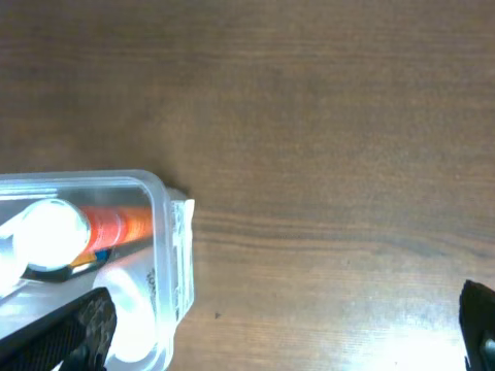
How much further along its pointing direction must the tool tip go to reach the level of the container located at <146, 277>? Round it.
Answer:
10 cm.
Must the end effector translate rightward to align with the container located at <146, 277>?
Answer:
Nope.
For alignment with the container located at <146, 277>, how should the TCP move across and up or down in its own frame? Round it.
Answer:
Left by 8 cm, down by 7 cm.
